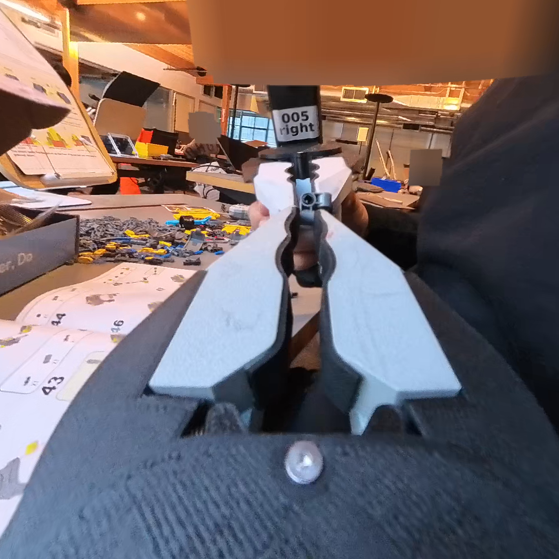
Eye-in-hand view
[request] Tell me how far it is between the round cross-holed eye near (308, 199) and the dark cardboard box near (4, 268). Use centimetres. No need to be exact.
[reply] 31 cm
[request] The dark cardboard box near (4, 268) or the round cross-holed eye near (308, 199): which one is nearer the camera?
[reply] the round cross-holed eye
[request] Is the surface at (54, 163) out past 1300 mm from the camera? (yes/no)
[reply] no
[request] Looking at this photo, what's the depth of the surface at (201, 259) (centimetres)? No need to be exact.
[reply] 50 cm
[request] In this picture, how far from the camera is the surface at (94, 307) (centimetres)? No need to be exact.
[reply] 29 cm
